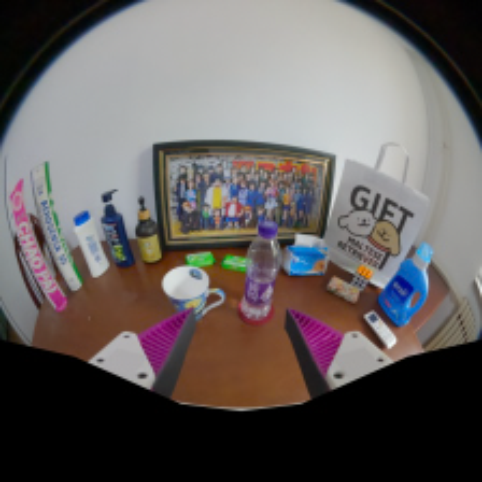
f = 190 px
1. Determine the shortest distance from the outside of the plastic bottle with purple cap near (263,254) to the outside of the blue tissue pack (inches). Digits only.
5
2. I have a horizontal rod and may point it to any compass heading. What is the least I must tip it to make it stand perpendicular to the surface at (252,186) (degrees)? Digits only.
13
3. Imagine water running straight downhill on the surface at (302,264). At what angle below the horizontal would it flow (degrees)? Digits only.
67
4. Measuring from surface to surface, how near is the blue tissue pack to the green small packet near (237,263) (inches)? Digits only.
4
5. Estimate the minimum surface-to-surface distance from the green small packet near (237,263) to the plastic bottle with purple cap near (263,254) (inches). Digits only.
6
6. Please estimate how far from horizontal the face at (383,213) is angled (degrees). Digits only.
87
